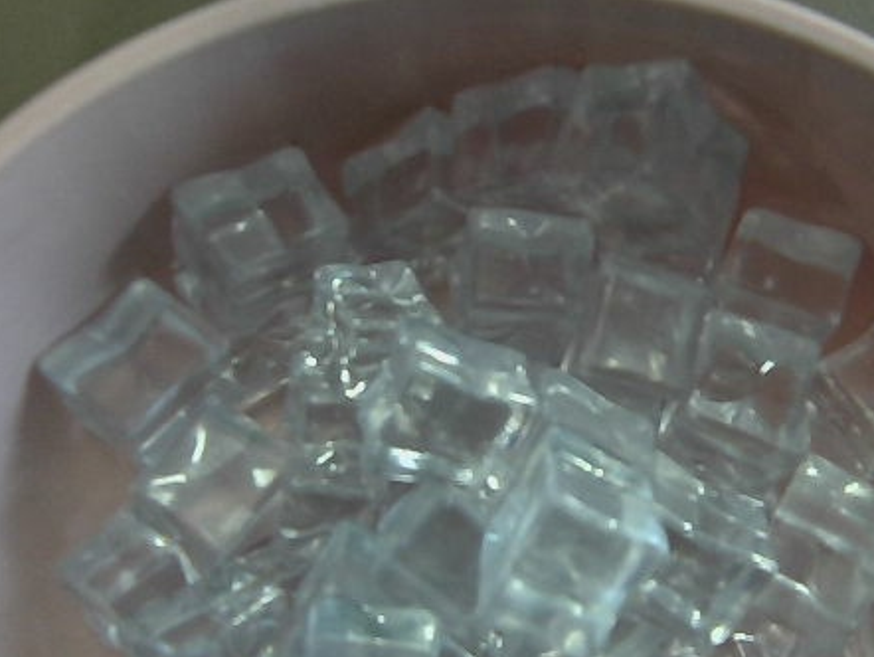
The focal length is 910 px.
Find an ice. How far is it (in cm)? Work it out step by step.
Position in the image: (137, 363)
Endpoints: (83, 424), (180, 304)
Span in pixels = √((180 − 83)² + (424 − 304)²) = 154 px
True span ≈ 2.7 cm
Depth = focal length × true span ÷ span in pixels = 910 × 2.7 ÷ 154 = 16.0 cm
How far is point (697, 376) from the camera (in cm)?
16.0
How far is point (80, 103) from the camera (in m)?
0.10
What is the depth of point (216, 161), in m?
0.15
